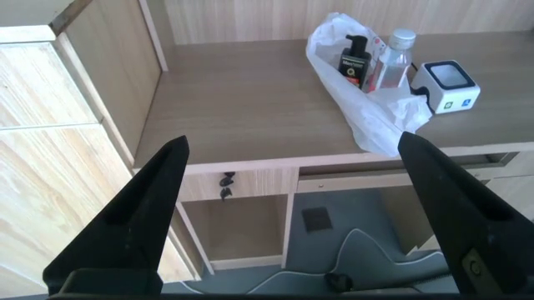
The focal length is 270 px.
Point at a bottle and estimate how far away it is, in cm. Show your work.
Pixel: (394, 62)
Opposite edges: (379, 56), (407, 68)
Apparent span = sqrt((407 - 379)^2 + (68 - 56)^2) = 30 px
Actual span ≈ 4.9 cm
Distance from the camera = focal length * actual span / apparent span = 270 * 4.9 / 30 = 44.1 cm
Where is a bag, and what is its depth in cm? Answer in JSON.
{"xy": [388, 112], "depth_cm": 44.5}
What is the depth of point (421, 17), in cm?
72.6
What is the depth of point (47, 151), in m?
0.41
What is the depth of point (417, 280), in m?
0.95
